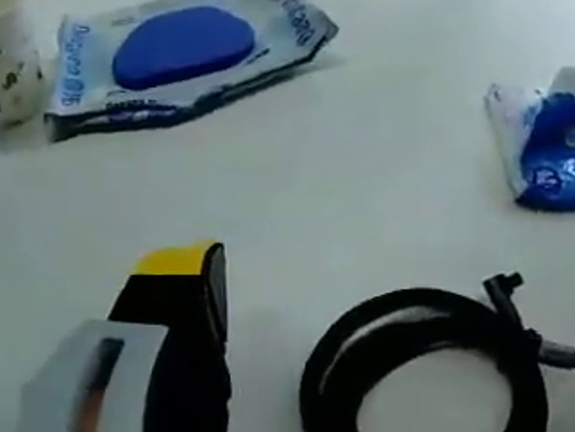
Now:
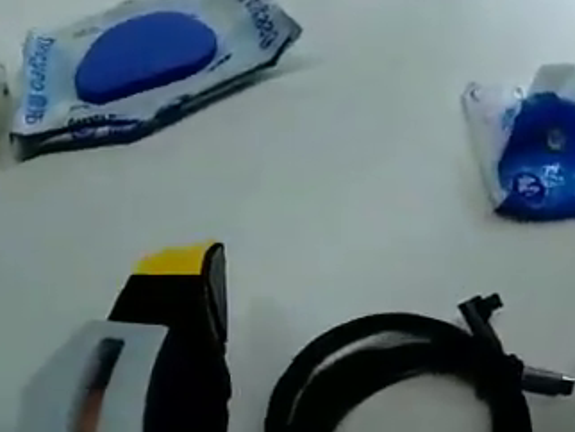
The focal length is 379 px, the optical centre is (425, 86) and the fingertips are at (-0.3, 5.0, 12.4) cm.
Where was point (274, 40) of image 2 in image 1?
[310, 37]
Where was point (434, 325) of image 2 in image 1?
[459, 301]
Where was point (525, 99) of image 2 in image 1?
[546, 98]
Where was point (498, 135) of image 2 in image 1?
[520, 131]
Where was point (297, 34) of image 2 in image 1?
[333, 33]
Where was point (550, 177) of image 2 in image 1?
[567, 171]
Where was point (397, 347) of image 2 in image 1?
[423, 321]
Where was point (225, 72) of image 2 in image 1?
[263, 65]
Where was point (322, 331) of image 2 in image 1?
[352, 305]
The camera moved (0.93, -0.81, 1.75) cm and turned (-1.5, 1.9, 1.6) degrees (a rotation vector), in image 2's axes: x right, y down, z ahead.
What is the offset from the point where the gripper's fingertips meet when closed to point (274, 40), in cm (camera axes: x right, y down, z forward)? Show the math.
In image 1: (310, 37)
Lens distortion: too large to triangulate
Depth by eye: about 23.7 cm
Right of the camera: about -10.1 cm
Down from the camera: about -3.1 cm
From the fingertips = (right, down, depth) - fingertips = (-10.1, -3.1, 23.7) - (-0.3, 5.0, 12.4) = (-9.8, -8.1, 11.3) cm
Between the fingers? no
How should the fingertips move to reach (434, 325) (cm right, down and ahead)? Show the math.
In image 1: (459, 301)
Lens distortion: too large to triangulate
Depth by eye: about 13.9 cm
Right of the camera: about 0.4 cm
Down from the camera: about 10.3 cm
From the fingertips = (right, down, depth) - fingertips = (0.4, 10.3, 13.9) - (-0.3, 5.0, 12.4) = (0.7, 5.3, 1.5) cm
Between the fingers? no
